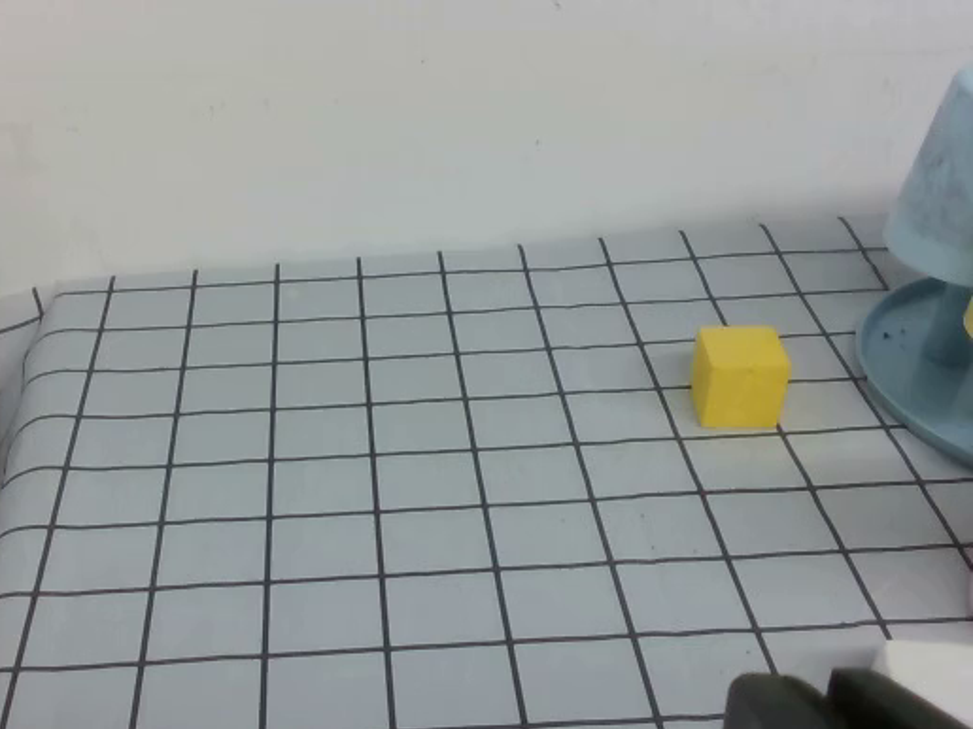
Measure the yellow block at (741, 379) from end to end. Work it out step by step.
True size ≈ 5.3 cm
Opposite edges: (741, 327), (741, 427)
Size in the image = 427 − 327 = 100 px
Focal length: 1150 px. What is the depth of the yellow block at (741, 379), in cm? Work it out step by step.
Depth = focal length × true size ÷ size in the image = 1150 × 5.3 ÷ 100 = 61.0 cm
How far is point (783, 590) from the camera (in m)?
0.515
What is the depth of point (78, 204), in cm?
73.0
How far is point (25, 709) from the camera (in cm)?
47.8
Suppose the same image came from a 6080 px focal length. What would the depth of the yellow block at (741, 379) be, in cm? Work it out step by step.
Depth = focal length × true size ÷ size in the image = 6080 × 5.3 ÷ 100 = 322.2 cm
